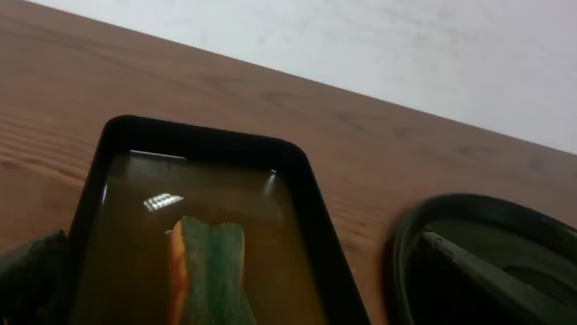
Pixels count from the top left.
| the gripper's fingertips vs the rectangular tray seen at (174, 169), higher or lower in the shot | lower |
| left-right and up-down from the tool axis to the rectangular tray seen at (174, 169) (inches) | 2.5 to the left / 4.9 down |
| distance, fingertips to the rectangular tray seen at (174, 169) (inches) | 10.3 |
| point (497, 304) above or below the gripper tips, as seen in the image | below |
